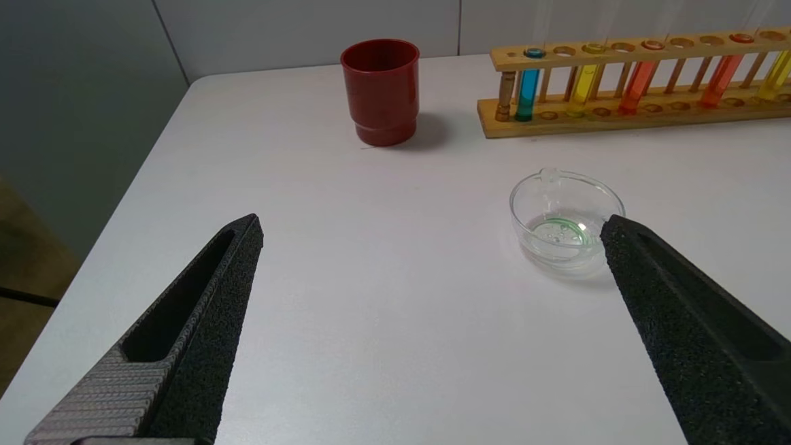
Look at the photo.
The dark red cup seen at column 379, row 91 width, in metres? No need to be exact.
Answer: Probably around 0.08 metres.
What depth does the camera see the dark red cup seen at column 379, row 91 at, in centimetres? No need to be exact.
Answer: It's 44 centimetres away.
